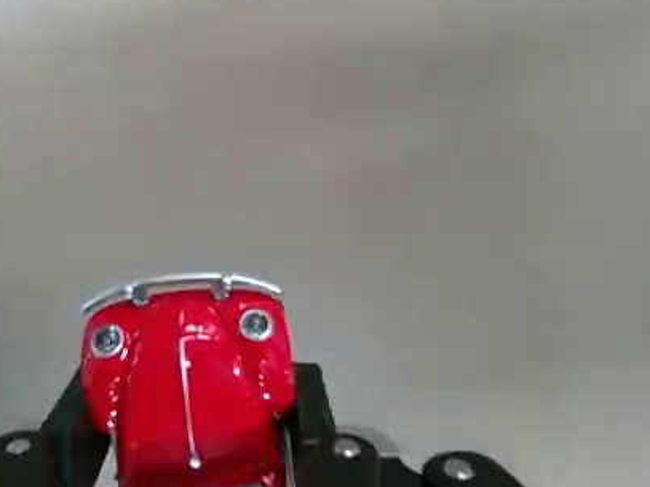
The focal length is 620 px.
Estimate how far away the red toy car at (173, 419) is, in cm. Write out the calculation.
Physical size ≈ 3.8 cm
Edge pixels: (95, 419), (278, 419)
Size in pixels = 278 - 95 = 183 px
Depth = focal length · physical size / size in pixels = 620 · 3.8 / 183 = 12.9 cm
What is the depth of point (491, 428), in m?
0.361
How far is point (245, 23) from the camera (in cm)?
26.7
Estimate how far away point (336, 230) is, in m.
0.308
